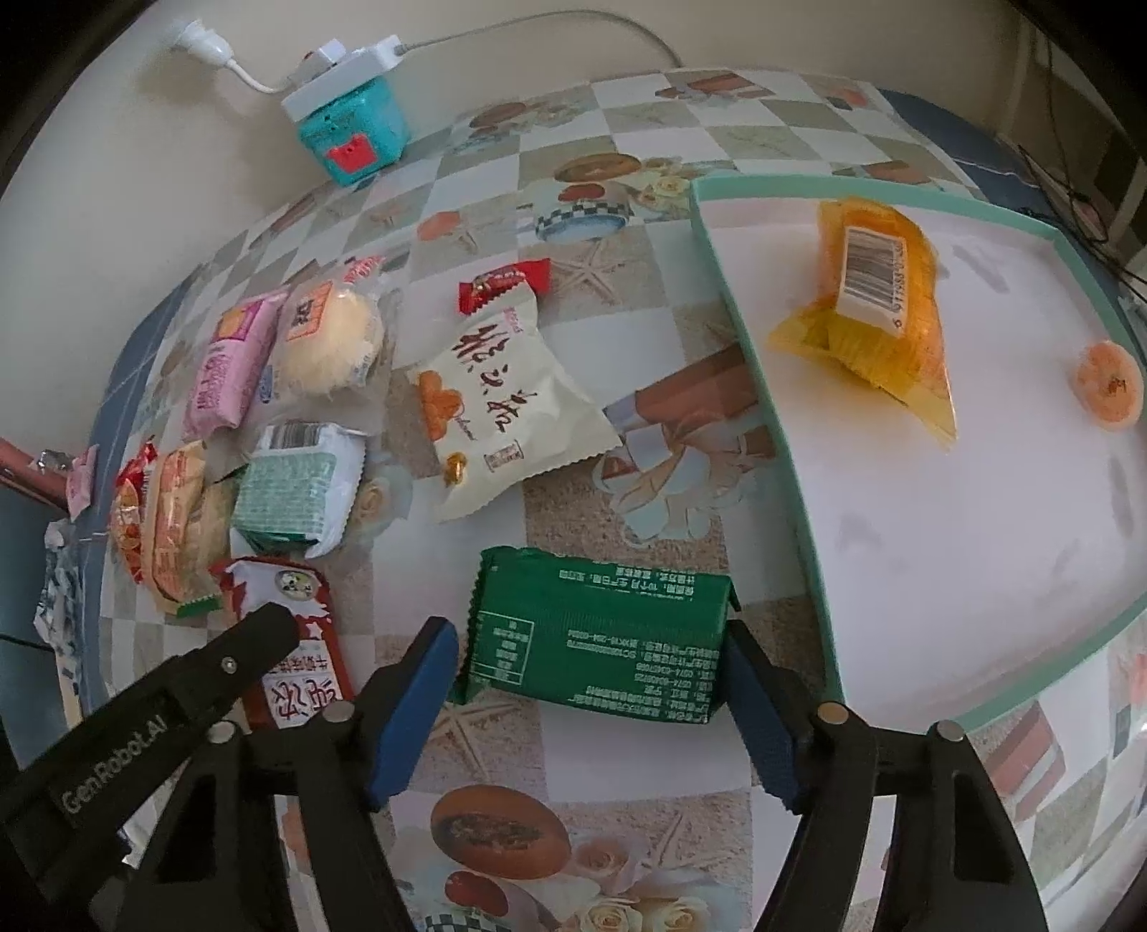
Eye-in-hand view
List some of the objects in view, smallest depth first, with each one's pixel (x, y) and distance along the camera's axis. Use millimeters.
yellow snack package: [874, 313]; 106 mm
red snack package: [314, 675]; 129 mm
cream snack package: [500, 410]; 148 mm
green and white package: [298, 488]; 150 mm
wrapped bread: [334, 336]; 157 mm
red snack package: [473, 295]; 175 mm
pink snack package: [241, 340]; 198 mm

